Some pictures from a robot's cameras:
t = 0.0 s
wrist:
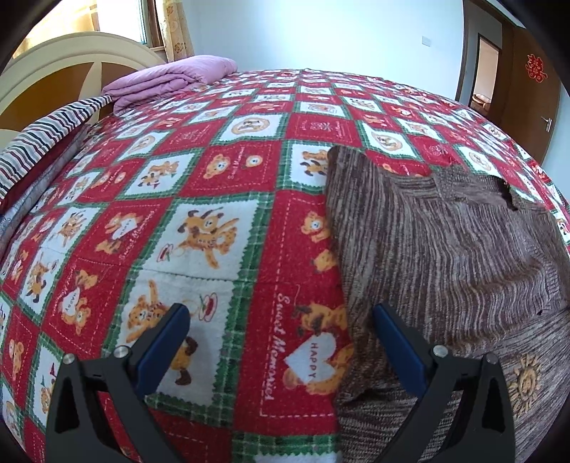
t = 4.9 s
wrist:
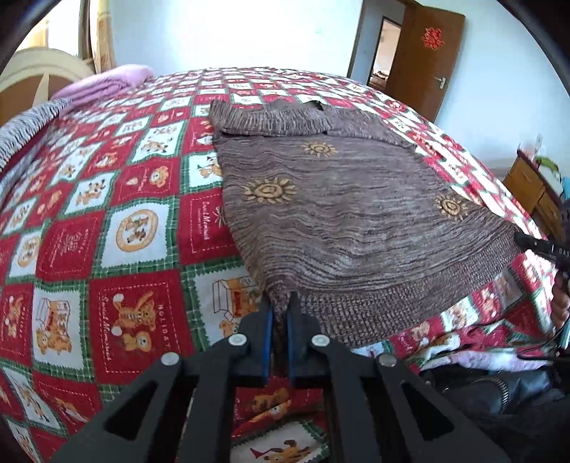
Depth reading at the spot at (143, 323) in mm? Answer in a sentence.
Its depth is about 141 mm.

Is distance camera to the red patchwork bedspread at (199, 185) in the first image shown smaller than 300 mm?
Yes.

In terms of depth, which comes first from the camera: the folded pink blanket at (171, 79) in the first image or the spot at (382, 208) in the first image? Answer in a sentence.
The nearer one is the spot at (382, 208) in the first image.

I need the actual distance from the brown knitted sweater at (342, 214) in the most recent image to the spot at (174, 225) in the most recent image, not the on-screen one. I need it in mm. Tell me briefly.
Around 172 mm.

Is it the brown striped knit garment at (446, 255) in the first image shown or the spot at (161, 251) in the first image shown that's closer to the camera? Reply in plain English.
Should be the brown striped knit garment at (446, 255) in the first image shown.

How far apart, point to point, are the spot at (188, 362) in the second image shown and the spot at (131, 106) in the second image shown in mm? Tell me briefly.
About 739 mm, straight-line.

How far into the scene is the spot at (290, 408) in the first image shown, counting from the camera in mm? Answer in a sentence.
The camera is 80 mm from the spot at (290, 408) in the first image shown.

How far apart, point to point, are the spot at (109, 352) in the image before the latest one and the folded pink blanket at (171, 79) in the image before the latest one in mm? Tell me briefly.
858 mm or so.

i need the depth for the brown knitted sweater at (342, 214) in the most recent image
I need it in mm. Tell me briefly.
223 mm, roughly.

